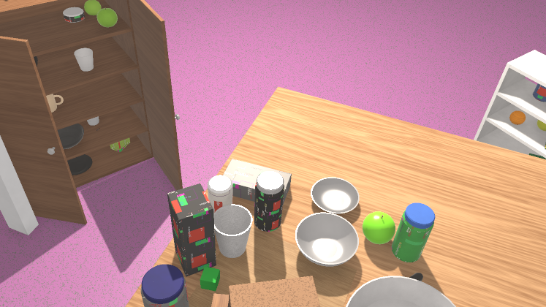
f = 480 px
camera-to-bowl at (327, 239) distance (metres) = 1.08
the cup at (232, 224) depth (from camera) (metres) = 1.05
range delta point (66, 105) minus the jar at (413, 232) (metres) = 1.27
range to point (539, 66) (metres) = 2.05
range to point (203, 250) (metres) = 0.96
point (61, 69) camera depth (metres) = 2.14
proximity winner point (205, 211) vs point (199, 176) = point (205, 211)
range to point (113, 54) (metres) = 2.25
